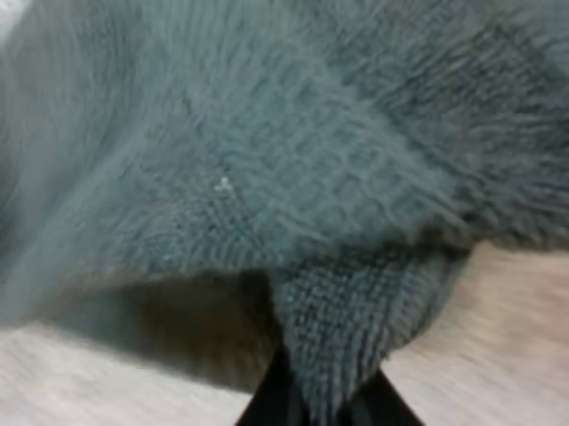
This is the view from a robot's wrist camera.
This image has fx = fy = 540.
<question>I need to know which is nearer the camera, the spot at [252, 67] or the spot at [23, 28]. Tell me briefly.</question>
<answer>The closer one is the spot at [252, 67].</answer>
<question>I need to know: is the spot at [220, 163] nearer the camera than the spot at [12, 222] is? Return a boolean.</question>
<answer>true</answer>
<question>Identify whichever of the spot at [212, 178] and the spot at [19, 66] lies farther from the camera. Tell me briefly.</question>
<answer>The spot at [19, 66] is further away.</answer>
<question>In this picture, how far from the camera is the spot at [85, 139] in cm? Tell me briefly.</question>
<answer>Roughly 17.1 cm.</answer>
